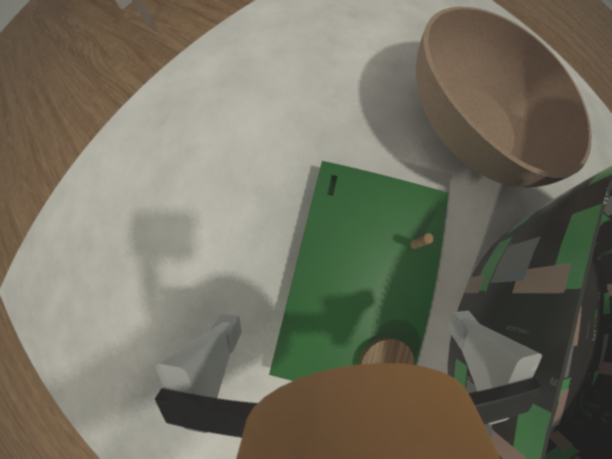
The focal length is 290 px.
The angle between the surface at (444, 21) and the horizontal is 87 deg.
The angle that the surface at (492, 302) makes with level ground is 84 deg.
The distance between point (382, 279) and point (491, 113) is 18.6 cm.
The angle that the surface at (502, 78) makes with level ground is 48 deg.
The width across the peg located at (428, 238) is 0.6 cm.
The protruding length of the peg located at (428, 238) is 2.6 cm.
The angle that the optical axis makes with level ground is 79 deg.
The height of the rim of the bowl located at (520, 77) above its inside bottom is 6.8 cm.
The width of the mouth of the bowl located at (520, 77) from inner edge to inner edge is 14.6 cm.
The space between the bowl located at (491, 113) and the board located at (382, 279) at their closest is 2.4 cm.
